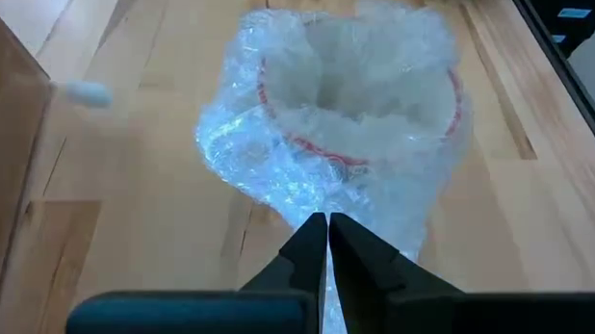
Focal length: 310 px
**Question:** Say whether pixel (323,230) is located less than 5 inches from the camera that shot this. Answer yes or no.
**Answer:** Yes.

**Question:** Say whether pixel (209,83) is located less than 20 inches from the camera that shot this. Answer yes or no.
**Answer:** Yes.

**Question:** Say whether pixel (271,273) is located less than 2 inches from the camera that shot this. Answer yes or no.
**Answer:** No.

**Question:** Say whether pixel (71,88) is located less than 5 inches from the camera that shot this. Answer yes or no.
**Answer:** No.

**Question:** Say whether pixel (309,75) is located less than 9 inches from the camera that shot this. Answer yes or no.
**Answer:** Yes.

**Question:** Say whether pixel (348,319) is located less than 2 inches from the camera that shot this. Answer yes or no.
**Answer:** No.

